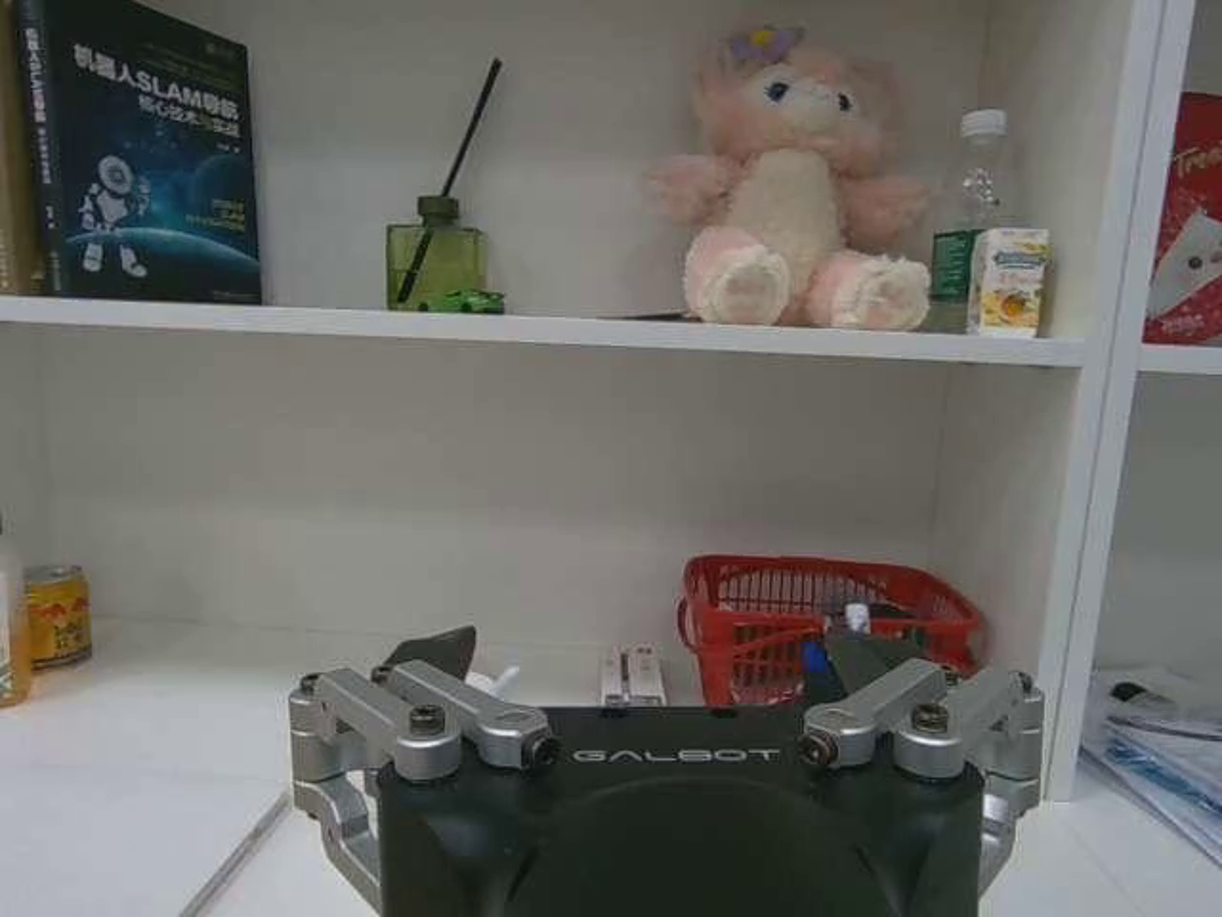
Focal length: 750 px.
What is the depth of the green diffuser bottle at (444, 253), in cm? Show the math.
Actual size ≈ 9.3 cm
Edges: (388, 253), (484, 253)
Apparent size = 484 - 388 = 96 px
Depth = focal length · actual size / apparent size = 750 · 9.3 / 96 = 72.7 cm
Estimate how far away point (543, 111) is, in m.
0.731
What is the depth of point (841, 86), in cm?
62.8
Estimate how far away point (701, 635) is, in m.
0.643
